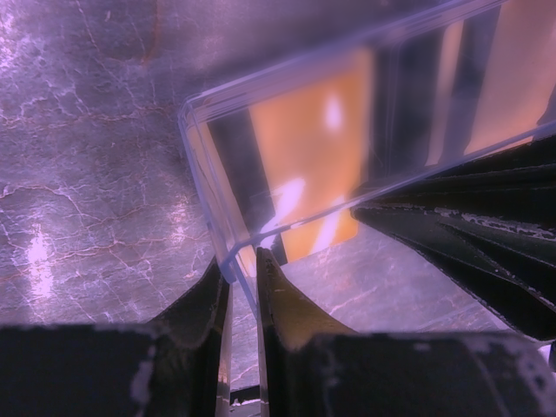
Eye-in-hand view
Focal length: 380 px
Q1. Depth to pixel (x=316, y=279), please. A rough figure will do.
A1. 225 millimetres

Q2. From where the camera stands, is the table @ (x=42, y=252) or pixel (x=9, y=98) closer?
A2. Pixel (x=9, y=98)

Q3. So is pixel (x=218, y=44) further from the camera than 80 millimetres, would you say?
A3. Yep

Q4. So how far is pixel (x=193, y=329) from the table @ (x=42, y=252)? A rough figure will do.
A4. 98 millimetres

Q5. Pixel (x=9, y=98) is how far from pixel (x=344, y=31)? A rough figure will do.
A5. 100 millimetres

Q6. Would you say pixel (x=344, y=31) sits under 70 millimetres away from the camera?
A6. Nope

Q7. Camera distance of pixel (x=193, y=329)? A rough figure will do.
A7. 72 millimetres

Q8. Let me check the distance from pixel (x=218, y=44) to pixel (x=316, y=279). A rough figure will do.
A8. 153 millimetres

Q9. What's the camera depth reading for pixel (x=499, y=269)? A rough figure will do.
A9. 129 millimetres

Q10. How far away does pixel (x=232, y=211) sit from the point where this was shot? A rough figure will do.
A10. 134 millimetres

